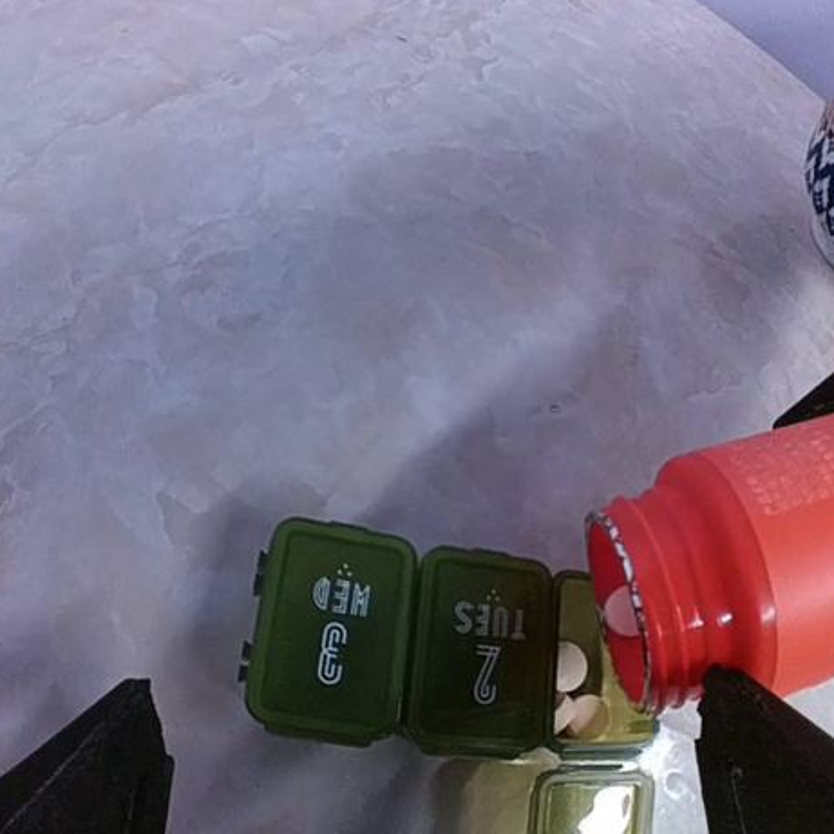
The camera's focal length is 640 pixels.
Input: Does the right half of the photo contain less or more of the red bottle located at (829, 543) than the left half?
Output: more
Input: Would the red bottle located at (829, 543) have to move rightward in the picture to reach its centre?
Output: no
